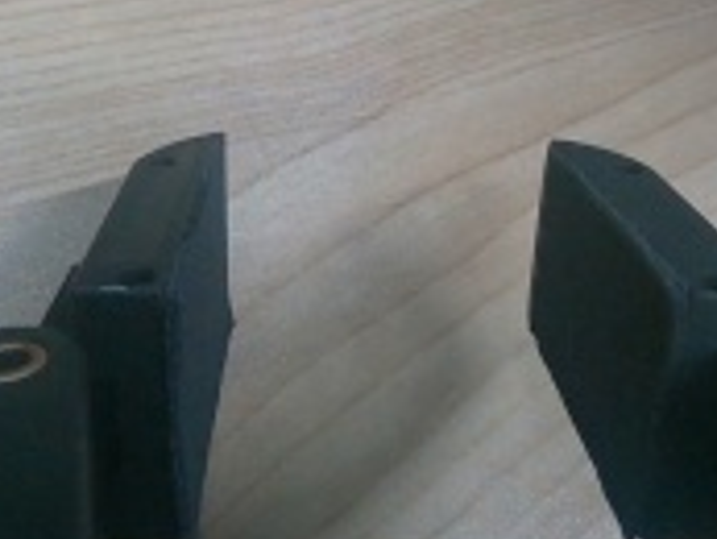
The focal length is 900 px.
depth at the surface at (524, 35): 6.0 in
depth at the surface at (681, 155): 6.0 in
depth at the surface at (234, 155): 4.9 in
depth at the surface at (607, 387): 3.4 in
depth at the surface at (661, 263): 3.0 in
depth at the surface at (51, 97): 4.7 in
